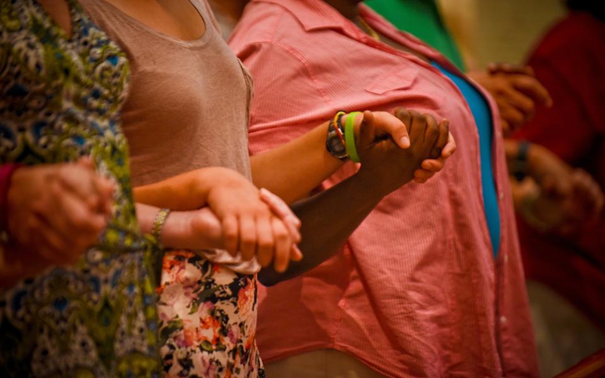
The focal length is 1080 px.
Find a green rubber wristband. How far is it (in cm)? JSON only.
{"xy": [351, 137], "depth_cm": 146.7}
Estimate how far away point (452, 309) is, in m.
1.705
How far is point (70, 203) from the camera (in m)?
1.098
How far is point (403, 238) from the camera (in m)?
1.676
